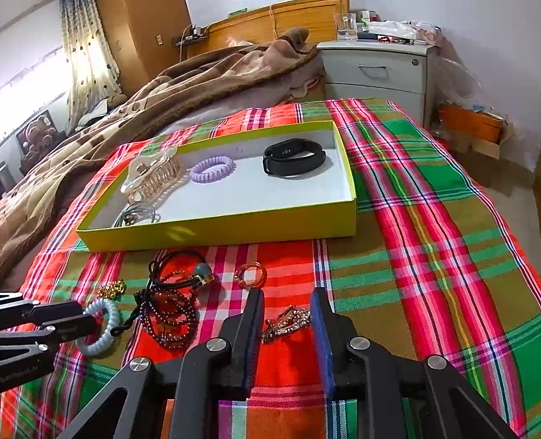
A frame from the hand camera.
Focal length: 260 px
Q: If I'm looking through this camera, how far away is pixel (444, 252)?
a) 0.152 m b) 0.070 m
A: a
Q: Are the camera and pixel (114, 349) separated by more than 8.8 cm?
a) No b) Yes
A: b
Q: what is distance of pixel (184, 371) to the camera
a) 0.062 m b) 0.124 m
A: a
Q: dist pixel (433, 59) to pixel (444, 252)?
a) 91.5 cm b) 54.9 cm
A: a
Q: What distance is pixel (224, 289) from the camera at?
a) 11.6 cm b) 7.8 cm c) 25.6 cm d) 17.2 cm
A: d
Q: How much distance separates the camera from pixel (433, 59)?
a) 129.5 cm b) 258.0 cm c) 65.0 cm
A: c
